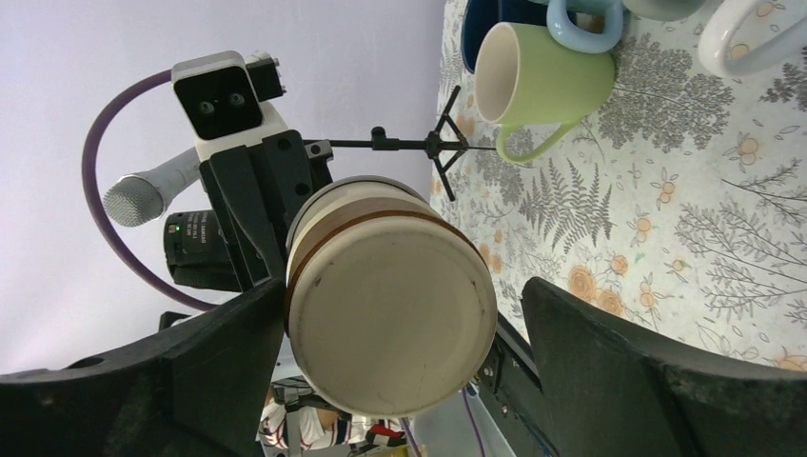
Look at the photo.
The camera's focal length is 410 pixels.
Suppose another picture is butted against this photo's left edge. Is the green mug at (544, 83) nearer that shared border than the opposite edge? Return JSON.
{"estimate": "no"}
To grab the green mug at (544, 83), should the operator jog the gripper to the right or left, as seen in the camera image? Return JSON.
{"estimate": "right"}
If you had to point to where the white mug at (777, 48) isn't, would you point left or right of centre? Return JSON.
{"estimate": "left"}
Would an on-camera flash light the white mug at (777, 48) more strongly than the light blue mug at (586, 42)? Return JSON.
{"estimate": "yes"}
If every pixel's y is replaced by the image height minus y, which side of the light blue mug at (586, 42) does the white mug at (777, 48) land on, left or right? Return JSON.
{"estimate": "right"}
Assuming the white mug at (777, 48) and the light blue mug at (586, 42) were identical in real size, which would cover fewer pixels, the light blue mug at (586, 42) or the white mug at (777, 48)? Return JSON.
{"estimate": "the light blue mug"}
